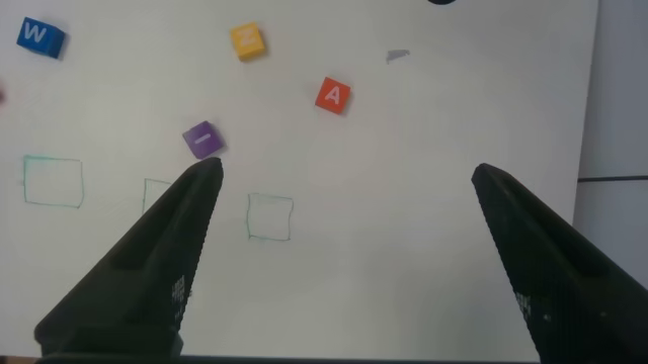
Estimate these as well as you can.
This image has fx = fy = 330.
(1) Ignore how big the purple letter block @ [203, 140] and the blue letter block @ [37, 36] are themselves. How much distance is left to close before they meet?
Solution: 15.4 centimeters
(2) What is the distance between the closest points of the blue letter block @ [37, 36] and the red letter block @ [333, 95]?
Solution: 27.0 centimeters
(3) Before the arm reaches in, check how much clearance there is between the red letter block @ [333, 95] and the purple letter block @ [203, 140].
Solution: 10.8 centimeters
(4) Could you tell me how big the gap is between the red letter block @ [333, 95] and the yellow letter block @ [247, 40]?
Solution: 7.0 centimeters
